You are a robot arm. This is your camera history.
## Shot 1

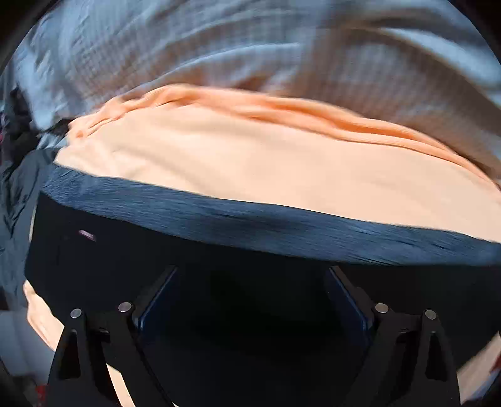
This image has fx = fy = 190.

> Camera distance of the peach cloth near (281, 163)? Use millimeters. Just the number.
192
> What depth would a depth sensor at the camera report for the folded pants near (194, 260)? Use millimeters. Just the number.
143
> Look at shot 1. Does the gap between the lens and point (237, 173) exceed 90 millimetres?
yes
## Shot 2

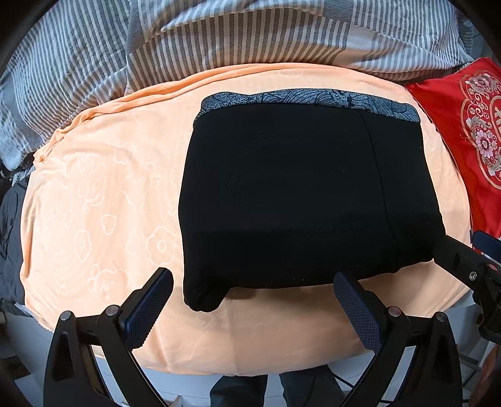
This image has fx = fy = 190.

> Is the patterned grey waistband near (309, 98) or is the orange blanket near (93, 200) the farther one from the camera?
orange blanket
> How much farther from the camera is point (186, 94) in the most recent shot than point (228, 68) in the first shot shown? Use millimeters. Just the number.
120
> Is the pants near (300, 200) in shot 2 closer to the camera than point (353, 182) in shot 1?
yes
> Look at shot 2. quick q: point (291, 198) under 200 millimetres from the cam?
yes
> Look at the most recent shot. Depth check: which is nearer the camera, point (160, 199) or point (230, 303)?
point (230, 303)
